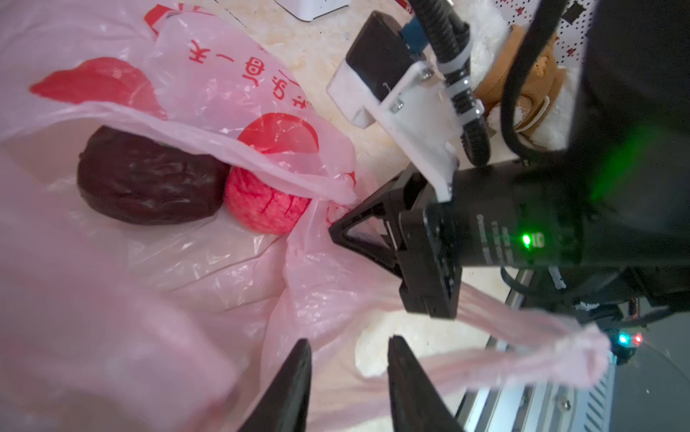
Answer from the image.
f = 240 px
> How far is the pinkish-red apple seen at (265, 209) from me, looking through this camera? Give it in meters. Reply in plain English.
The range from the camera to the pinkish-red apple seen at (265, 209) is 0.171 meters.
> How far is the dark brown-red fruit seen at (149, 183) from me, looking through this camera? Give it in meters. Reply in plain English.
The range from the camera to the dark brown-red fruit seen at (149, 183) is 0.144 meters.
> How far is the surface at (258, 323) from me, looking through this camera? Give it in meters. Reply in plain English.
The range from the camera to the surface at (258, 323) is 0.178 meters.
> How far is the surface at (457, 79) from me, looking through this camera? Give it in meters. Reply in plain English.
The range from the camera to the surface at (457, 79) is 0.109 meters.
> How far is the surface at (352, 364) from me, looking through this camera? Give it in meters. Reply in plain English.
The range from the camera to the surface at (352, 364) is 0.190 meters.
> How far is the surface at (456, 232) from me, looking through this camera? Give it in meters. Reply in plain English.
The range from the camera to the surface at (456, 232) is 0.135 meters.
